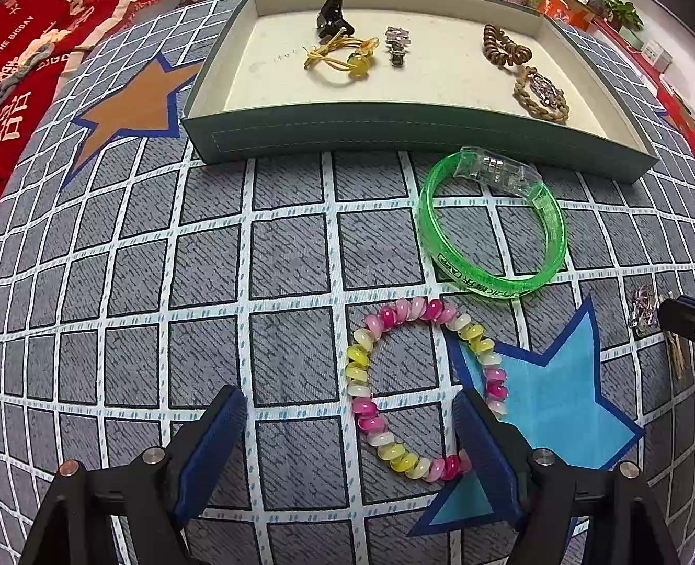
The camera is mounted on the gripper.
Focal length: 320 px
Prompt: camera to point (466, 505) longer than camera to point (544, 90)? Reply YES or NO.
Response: NO.

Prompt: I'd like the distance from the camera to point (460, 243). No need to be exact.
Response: 14 cm.

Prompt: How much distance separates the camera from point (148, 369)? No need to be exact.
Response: 12 cm.

